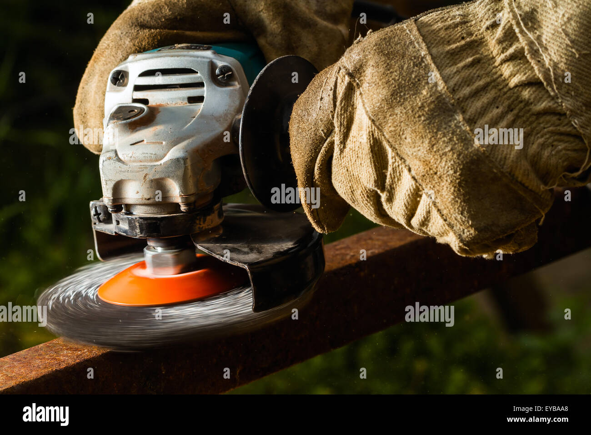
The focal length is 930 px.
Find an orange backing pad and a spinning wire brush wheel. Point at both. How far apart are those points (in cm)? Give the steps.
Orange backing pad: pixel (171, 285), depth ≈ 40.3 cm
Spinning wire brush wheel: pixel (149, 320), depth ≈ 38.7 cm
Offset across the image ≈ 1.5 cm
Depth offset = 40.3 − 38.7 = 1.6 cm
Distance = √(offset across the image² + depth offset²) = √(1.5² + 1.6²) = 2.2 cm
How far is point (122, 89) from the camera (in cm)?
40.2
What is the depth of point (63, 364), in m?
0.36
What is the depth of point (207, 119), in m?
0.38
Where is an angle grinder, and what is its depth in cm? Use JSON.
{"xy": [182, 204], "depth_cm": 37.3}
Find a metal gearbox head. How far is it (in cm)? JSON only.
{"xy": [169, 128], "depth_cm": 37.6}
